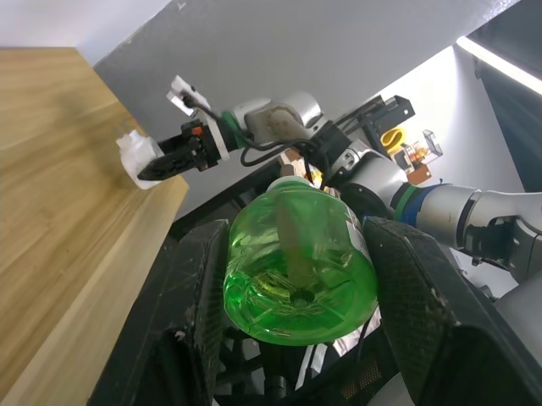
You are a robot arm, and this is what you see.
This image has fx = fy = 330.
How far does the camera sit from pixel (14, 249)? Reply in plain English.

Around 28.5cm.

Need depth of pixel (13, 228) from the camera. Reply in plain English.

Roughly 29.4cm.

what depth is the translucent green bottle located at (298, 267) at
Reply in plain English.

Maybe 8.5cm.

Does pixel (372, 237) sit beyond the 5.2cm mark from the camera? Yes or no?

yes

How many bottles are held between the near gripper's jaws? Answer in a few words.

Just one bottle.

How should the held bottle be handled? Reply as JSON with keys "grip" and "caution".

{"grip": "hold firmly by the sides without crushing", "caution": "avoid tipping or dropping it, as it may spill"}

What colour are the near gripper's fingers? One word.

Black

